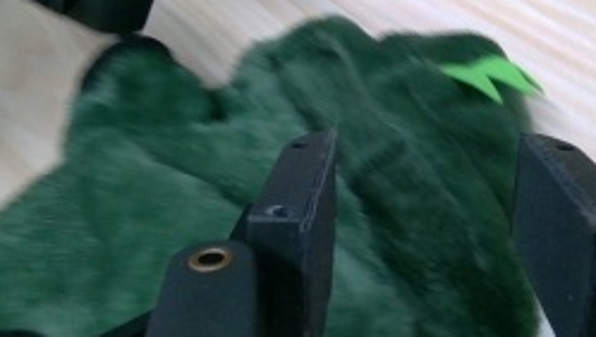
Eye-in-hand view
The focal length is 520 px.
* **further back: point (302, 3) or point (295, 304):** point (302, 3)
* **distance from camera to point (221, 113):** 17.5 centimeters
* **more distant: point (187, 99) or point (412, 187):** point (187, 99)
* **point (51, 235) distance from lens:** 15.1 centimeters
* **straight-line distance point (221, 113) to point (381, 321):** 8.6 centimeters
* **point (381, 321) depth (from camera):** 12.5 centimeters
